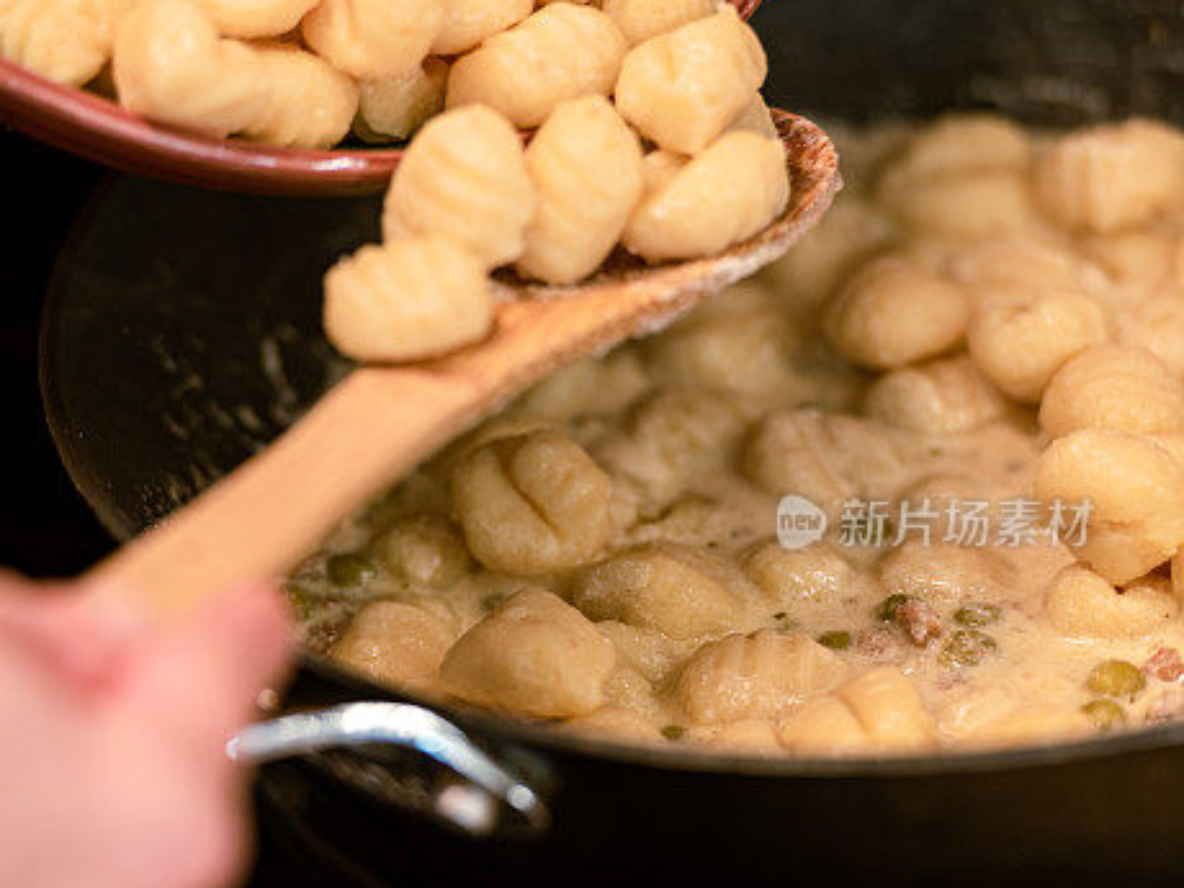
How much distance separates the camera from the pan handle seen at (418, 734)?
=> 788mm
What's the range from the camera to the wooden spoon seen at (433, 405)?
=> 858mm
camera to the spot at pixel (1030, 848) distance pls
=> 826mm
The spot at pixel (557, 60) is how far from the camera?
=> 941mm
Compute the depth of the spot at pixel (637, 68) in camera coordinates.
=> 935mm
